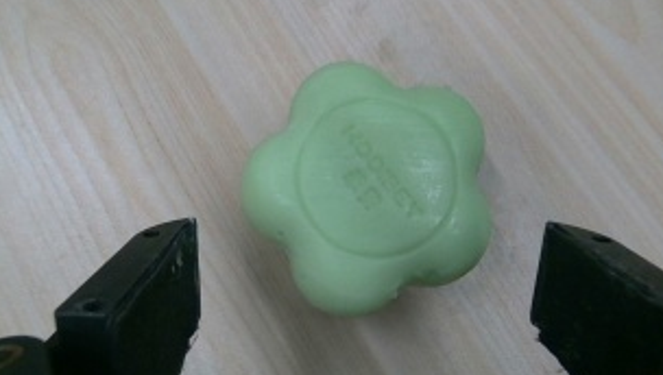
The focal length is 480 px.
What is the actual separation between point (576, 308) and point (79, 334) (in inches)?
3.15

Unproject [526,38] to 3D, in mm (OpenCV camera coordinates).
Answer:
(65, -50, 162)

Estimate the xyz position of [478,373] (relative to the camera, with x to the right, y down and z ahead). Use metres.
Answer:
(0.045, 0.057, 0.143)

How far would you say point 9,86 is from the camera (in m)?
0.146

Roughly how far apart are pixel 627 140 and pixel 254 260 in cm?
12.8

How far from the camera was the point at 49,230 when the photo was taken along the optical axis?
5.52 inches

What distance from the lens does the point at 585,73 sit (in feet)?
0.531

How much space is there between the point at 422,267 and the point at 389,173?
0.077ft

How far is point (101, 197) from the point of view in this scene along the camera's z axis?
143mm

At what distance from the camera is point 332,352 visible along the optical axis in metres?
0.141

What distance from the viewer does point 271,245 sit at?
14.5 cm

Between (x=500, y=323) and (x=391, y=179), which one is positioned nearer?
(x=391, y=179)

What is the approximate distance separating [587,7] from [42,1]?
180 millimetres

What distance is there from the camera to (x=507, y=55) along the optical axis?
161 mm

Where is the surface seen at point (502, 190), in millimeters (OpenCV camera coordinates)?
(55, 1, 153)

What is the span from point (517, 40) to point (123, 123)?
0.131 meters

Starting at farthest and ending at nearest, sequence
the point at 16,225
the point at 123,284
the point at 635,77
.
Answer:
the point at 635,77, the point at 16,225, the point at 123,284

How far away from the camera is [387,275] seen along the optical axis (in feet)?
0.364

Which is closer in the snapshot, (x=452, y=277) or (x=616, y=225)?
(x=452, y=277)

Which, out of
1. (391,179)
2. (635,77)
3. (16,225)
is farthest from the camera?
(635,77)

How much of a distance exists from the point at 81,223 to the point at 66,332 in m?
0.090

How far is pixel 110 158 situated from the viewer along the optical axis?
0.476 ft
